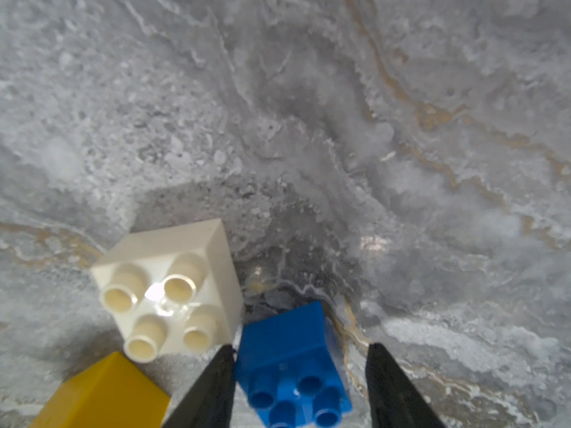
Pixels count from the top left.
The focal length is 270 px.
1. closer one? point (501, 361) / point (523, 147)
point (523, 147)
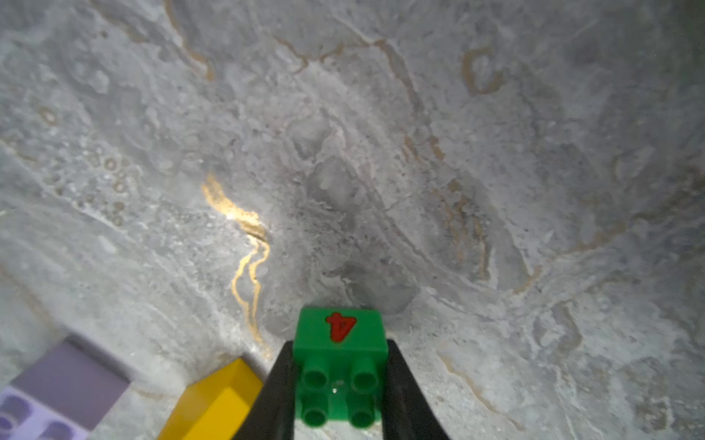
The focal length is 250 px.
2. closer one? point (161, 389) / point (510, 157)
point (510, 157)
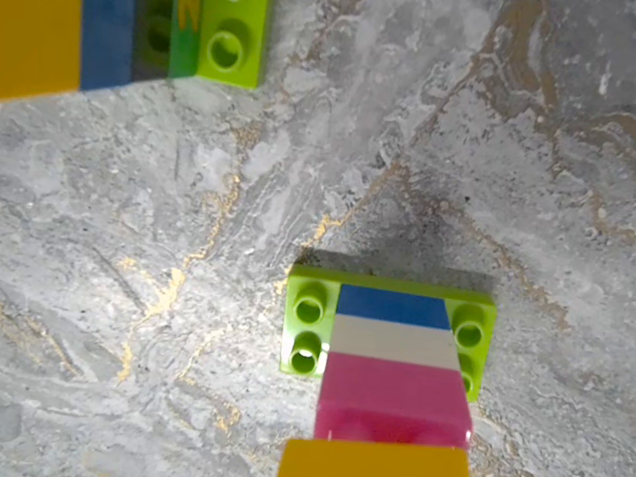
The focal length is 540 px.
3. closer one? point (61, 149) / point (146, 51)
point (146, 51)
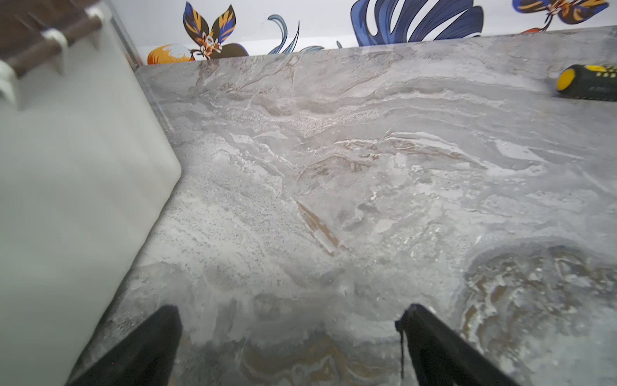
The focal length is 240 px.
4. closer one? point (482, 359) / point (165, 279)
point (482, 359)
